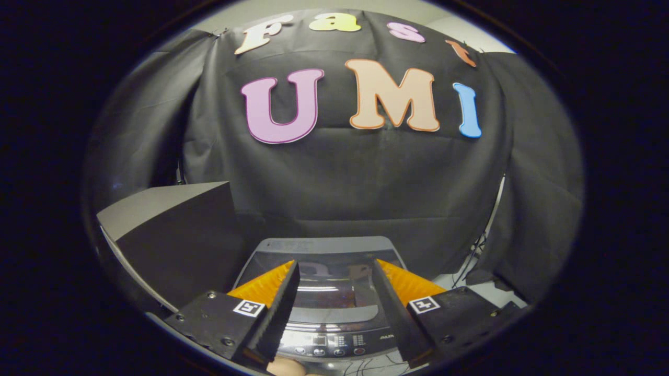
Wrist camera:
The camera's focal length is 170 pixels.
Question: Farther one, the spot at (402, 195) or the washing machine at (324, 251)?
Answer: spot at (402, 195)

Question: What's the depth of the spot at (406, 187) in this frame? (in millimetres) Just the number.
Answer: 576

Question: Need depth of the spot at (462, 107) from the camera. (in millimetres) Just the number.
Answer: 464

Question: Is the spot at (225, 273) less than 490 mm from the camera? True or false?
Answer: True.

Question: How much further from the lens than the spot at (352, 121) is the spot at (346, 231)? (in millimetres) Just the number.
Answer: 170

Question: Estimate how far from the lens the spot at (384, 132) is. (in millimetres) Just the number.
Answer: 505

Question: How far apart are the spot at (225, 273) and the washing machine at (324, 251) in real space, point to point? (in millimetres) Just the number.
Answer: 249

